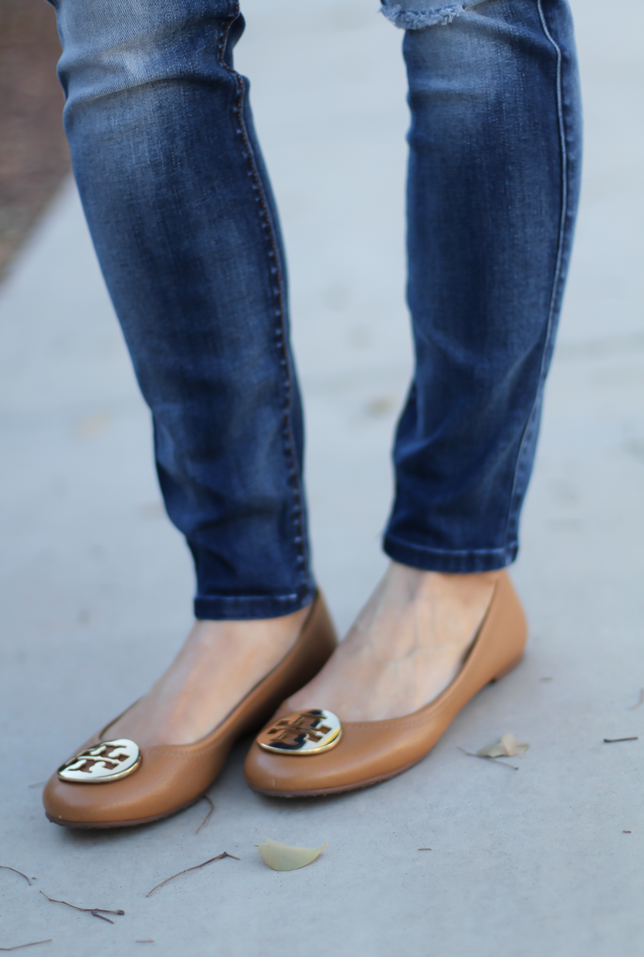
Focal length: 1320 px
### Please report how much more distance separates the camera from point (19, 671) than from the tan leather flat @ (174, 766).
Roughly 0.192 m.

### depth from camera for the twig on ground @ (191, 869)
Roughly 0.726 m.

### Depth check: which is nearer the camera, point (512, 456) or point (633, 538)?
Point (512, 456).

### Find the distance between the tan leather flat @ (174, 766) and the twig on ground @ (191, 869).
Roughly 0.064 m.

### I want to know how far point (223, 688) is from the camera.
Roughly 0.805 m.

